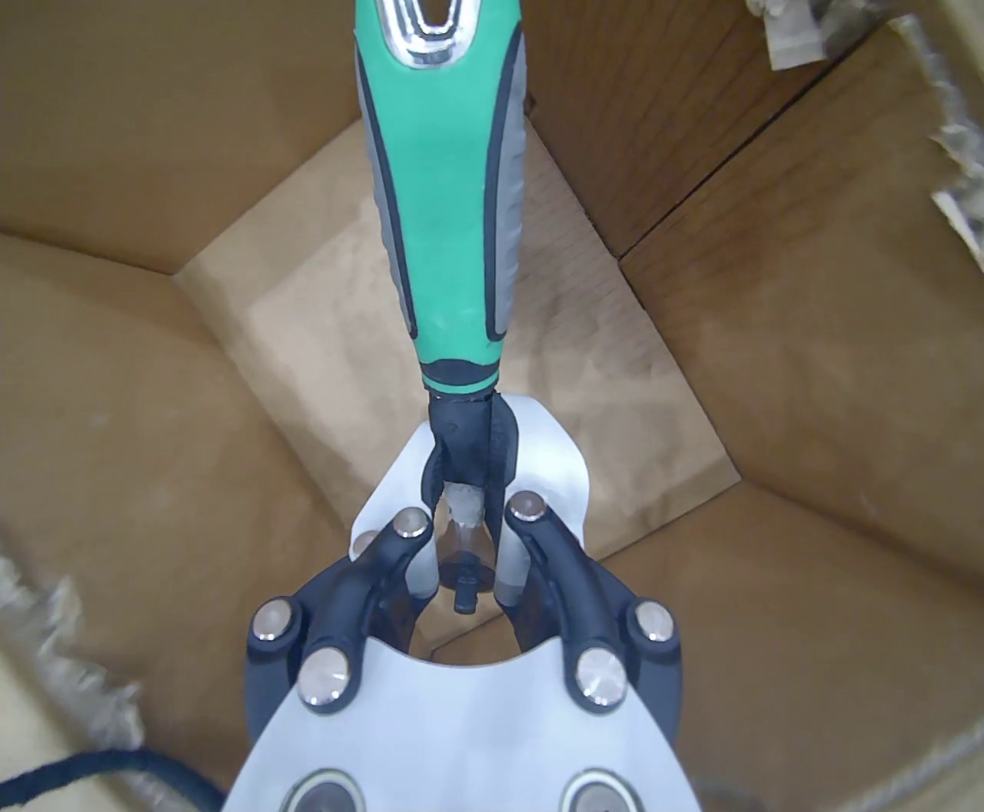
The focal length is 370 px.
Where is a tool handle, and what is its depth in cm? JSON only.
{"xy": [442, 94], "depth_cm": 5.4}
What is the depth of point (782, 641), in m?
0.116
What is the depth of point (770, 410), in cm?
14.6
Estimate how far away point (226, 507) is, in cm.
17.4
